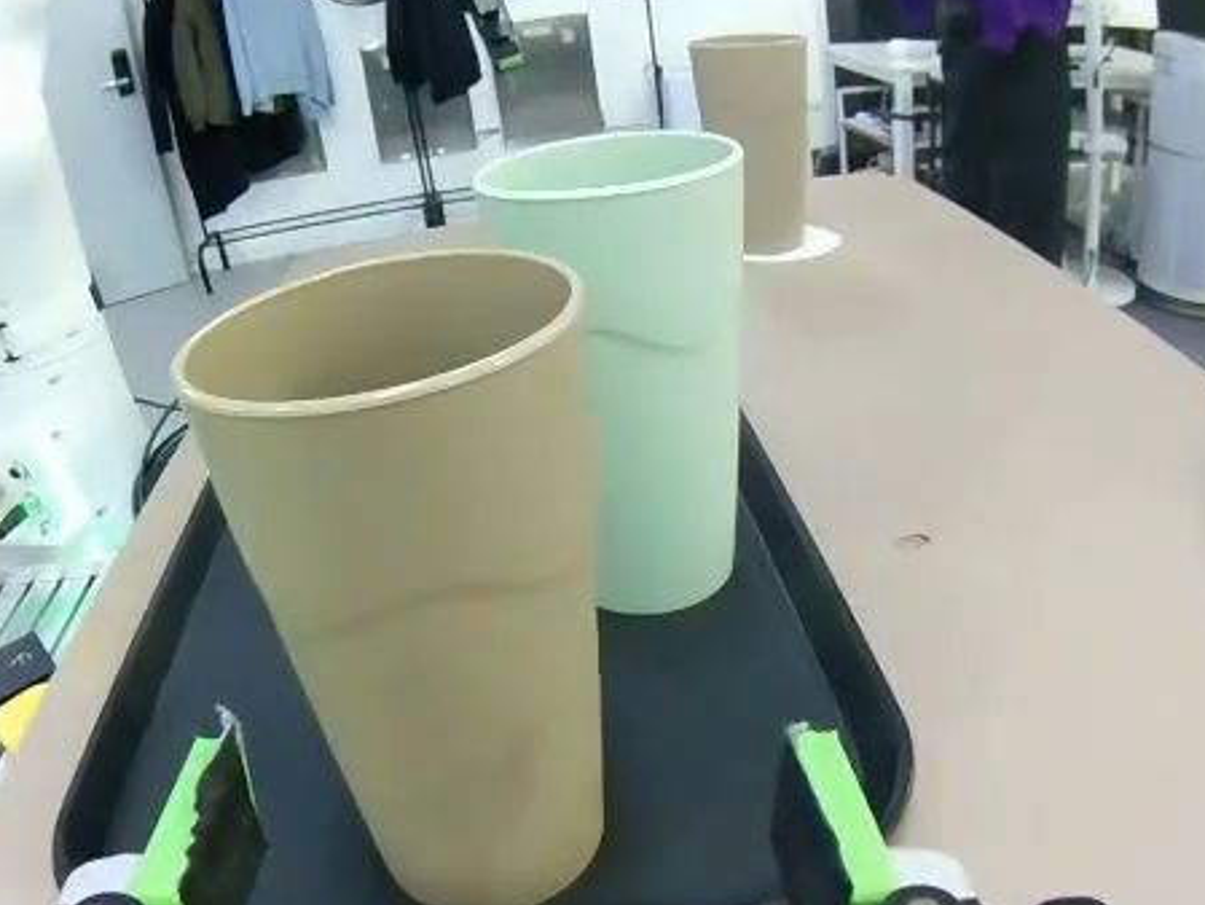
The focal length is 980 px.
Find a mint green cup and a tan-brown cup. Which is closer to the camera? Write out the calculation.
Mint green cup: pixel (637, 210), depth ≈ 26.1 cm
Tan-brown cup: pixel (393, 431), depth ≈ 16.2 cm
Depths: 16.2 < 26.1
Closer: tan-brown cup
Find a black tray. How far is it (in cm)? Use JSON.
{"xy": [709, 680], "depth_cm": 31.3}
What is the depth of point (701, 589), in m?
0.345
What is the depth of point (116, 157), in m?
3.751
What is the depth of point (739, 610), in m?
0.339
